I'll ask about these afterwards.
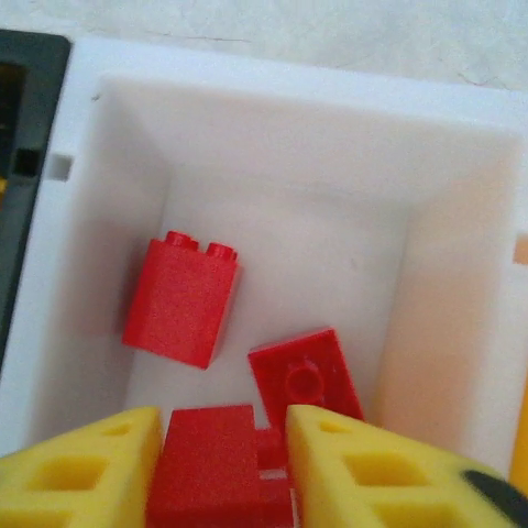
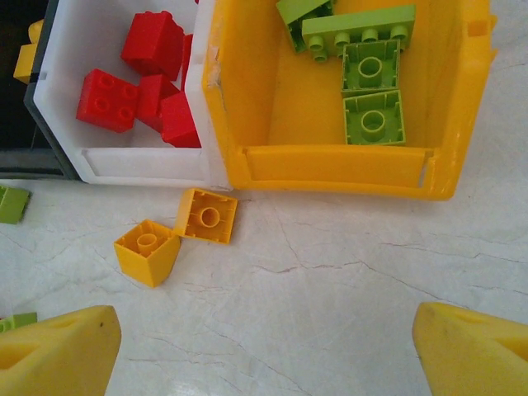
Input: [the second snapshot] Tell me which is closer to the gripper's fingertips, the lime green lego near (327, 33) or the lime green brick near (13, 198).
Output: The lime green lego.
